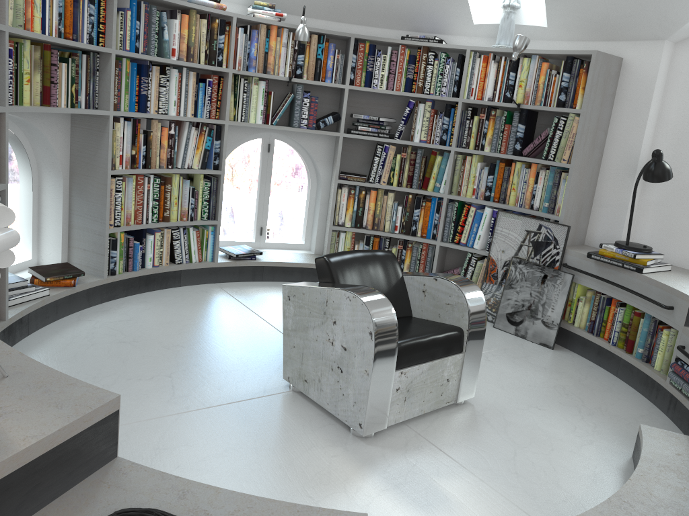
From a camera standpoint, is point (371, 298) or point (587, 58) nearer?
point (371, 298)

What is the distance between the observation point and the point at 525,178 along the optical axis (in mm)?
4498

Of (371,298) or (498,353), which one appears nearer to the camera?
(371,298)

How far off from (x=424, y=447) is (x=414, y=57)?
10.2 feet

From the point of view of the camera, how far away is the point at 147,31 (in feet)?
12.9

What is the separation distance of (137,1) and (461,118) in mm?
2522

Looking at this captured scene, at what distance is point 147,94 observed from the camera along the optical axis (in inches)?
160

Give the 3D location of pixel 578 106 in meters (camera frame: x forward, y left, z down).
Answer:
(4.14, -1.63, -0.93)

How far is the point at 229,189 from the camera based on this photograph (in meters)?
30.9

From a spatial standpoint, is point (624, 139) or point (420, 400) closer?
point (420, 400)

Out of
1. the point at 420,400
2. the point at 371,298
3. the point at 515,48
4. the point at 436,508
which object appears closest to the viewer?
the point at 436,508

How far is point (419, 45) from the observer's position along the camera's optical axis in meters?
4.66

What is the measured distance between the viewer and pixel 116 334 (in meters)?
3.56

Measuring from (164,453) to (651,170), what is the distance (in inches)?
131

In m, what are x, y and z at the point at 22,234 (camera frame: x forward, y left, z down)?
(13.71, 7.40, -0.14)

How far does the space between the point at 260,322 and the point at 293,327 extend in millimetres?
1024

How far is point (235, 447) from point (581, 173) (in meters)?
3.06

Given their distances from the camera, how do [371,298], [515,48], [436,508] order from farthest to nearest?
1. [515,48]
2. [371,298]
3. [436,508]

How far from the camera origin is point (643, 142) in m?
4.11

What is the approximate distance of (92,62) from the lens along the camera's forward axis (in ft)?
12.0

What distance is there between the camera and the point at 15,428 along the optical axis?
1.30m

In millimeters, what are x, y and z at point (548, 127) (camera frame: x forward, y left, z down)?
(4371, -1492, -823)

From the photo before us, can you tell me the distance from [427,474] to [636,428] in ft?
4.45
